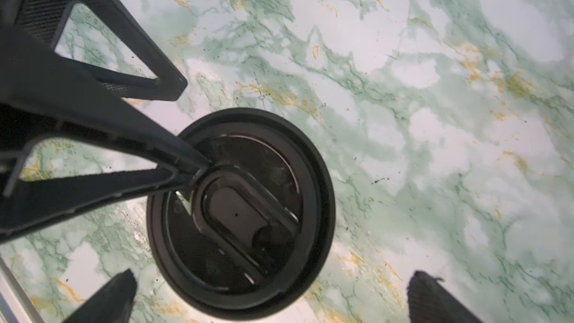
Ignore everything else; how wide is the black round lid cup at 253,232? 6.5 cm.
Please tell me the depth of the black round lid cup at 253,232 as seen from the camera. 11.9 cm.
